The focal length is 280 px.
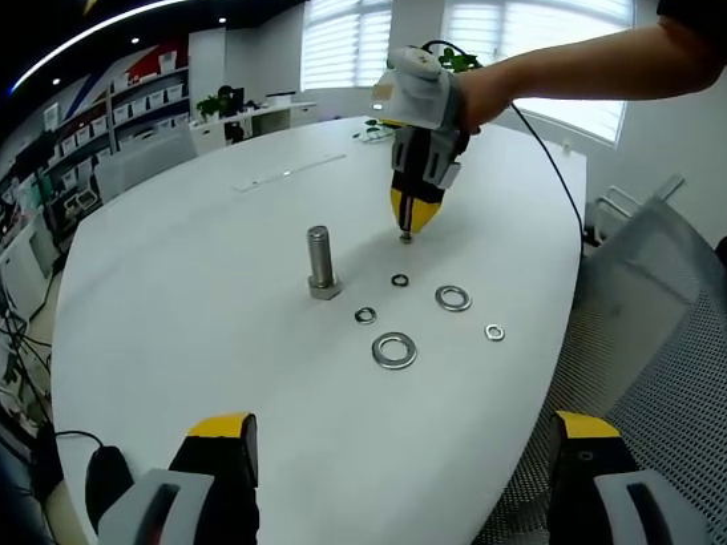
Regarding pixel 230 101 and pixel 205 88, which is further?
pixel 205 88

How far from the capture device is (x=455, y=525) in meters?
0.106

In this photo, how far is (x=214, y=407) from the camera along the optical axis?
0.171 meters

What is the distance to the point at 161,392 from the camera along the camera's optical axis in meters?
0.175

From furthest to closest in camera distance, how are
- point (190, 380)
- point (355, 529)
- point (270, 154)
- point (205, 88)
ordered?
point (205, 88) → point (270, 154) → point (190, 380) → point (355, 529)

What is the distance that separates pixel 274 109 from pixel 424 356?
3.158 meters

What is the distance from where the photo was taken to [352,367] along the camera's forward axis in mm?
202

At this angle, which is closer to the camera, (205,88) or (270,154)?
(270,154)

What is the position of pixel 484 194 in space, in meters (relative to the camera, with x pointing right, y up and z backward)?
(0.225, 0.152, -0.486)

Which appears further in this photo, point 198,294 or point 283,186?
point 283,186

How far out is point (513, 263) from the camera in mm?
309

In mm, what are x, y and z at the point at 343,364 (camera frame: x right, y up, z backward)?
(-16, -70, -205)

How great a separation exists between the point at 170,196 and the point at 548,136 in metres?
2.789

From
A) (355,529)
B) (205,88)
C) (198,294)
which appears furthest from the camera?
(205,88)

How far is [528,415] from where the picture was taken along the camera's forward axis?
159 mm

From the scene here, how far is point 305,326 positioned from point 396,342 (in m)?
0.080

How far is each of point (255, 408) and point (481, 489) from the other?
0.162 metres

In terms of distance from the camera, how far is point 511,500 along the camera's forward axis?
0.113 metres

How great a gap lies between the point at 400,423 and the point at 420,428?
0.045 ft

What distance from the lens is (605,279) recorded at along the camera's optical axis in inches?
10.43

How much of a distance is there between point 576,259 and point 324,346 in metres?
0.362

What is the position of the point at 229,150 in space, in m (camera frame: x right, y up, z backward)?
(-0.499, 0.449, -0.882)

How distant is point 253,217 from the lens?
41.0 cm
